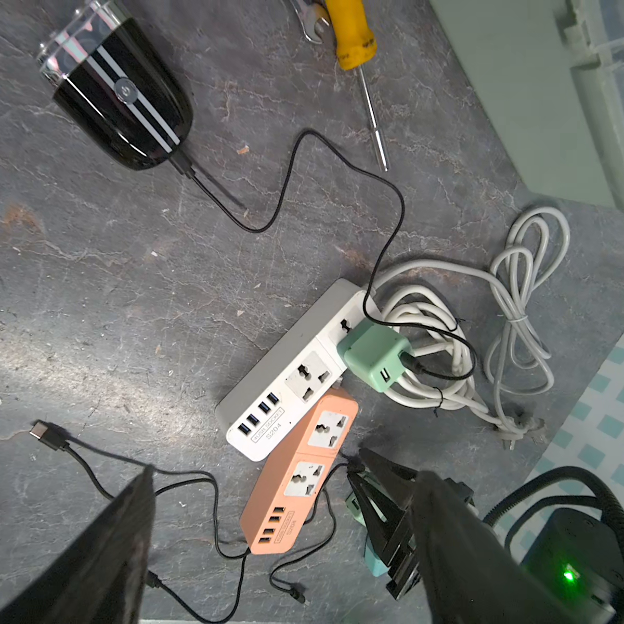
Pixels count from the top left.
1. Find the true width of the plugged green adapter at (372, 353). In cm, please. Tell me briefly.
5.2 centimeters
2. From where this photo was taken, how far away is the plugged green adapter at (372, 353)? In cm, please. Tell me briefly.
Roughly 26.1 centimeters.
3. Which has the larger distance to the camera, the black shaver at (118, 92) or the white power strip at (286, 389)? Tell me briefly.
The white power strip, by depth.
